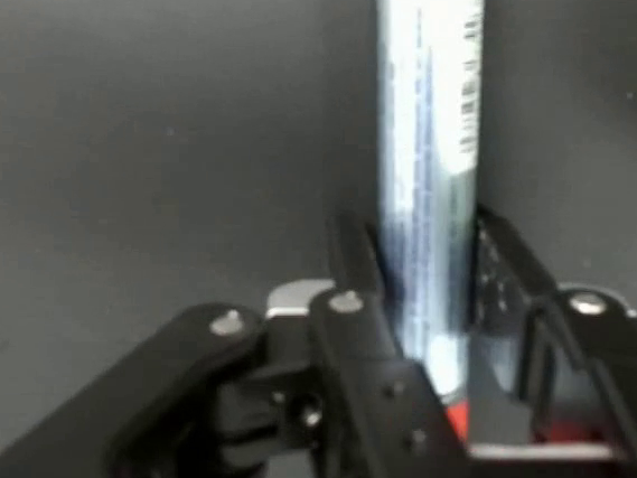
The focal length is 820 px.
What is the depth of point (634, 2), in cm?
15.9
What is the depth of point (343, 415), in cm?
9.6
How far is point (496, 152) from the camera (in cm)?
16.8
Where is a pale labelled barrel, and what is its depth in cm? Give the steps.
Location: (430, 93)
Edges: (378, 181), (476, 181)
Span in pixels = 476 − 378 = 98 px
Actual span ≈ 1.8 cm
Distance = focal length × actual span / span in pixels = 820 × 1.8 / 98 = 15.1 cm
